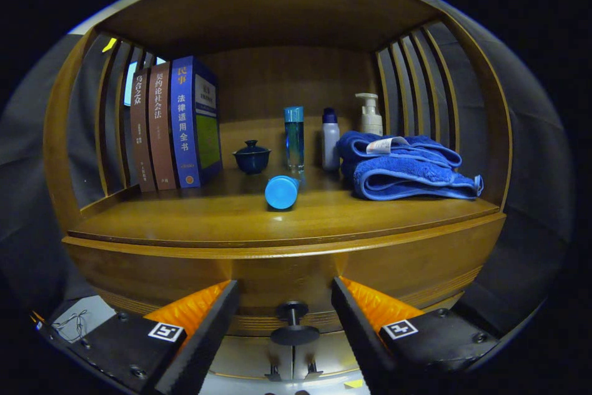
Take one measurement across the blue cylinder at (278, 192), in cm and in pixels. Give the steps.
True size ≈ 3.0 cm
Endpoints: (264, 190), (296, 195)
Size in pixels = √((296 - 264)² + (195 - 190)²) = 32 px
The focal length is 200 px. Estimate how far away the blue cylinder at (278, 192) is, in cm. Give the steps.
Distance from the camera = focal length × true size / size in pixels = 200 × 3.0 / 32 = 18.8 cm
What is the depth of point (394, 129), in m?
0.372
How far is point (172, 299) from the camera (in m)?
0.136
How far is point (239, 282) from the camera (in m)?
0.129
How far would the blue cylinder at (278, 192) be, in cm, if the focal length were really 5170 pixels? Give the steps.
Distance from the camera = focal length × true size / size in pixels = 5170 × 3.0 / 32 = 484.7 cm
